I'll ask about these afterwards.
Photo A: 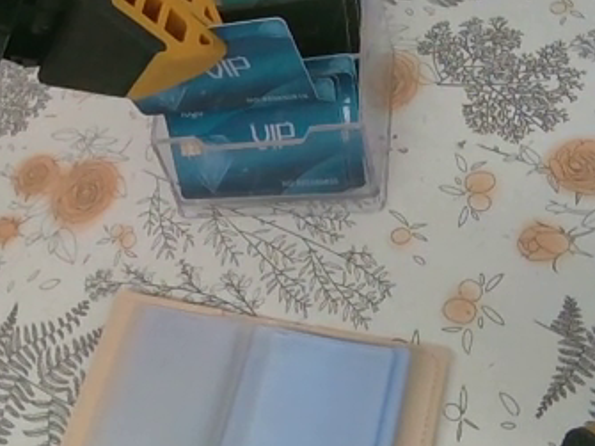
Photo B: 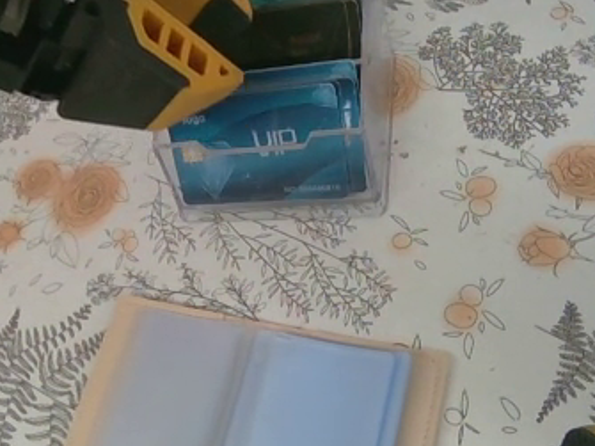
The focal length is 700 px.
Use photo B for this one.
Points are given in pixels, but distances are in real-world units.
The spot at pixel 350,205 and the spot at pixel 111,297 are 131 millimetres apart.
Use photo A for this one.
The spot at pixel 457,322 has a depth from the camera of 299 millimetres.
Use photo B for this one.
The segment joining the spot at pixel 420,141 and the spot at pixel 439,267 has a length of 67 millimetres.
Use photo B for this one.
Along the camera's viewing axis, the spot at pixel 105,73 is 238 millimetres out.
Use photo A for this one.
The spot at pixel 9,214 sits 400 millimetres from the camera.
